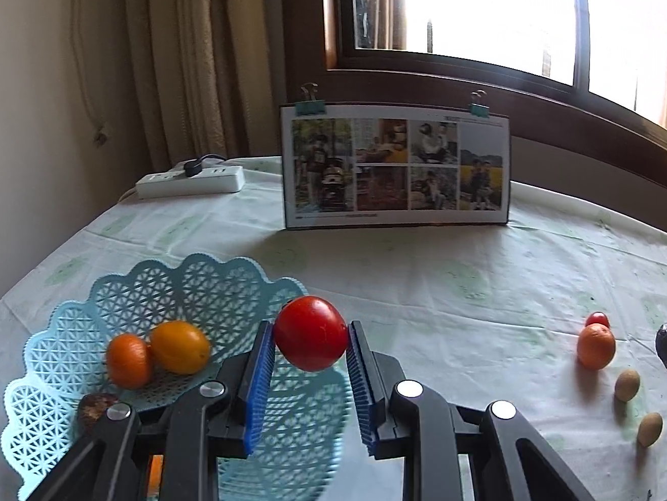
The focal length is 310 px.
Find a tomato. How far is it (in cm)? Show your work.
Location: (309, 329)
Opposite edges: (287, 303), (333, 363)
Apparent size = √((333 - 287)² + (363 - 303)²) = 76 px
True size ≈ 2.8 cm
Depth = focal length × true size / apparent size = 310 × 2.8 / 76 = 11.4 cm
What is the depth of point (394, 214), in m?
0.36
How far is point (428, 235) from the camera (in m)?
0.34
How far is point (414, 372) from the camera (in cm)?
19.7
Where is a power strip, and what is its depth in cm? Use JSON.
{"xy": [216, 177], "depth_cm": 45.4}
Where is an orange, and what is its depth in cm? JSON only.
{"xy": [129, 365], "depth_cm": 16.9}
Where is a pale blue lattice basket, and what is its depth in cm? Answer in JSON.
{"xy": [264, 492], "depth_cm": 11.9}
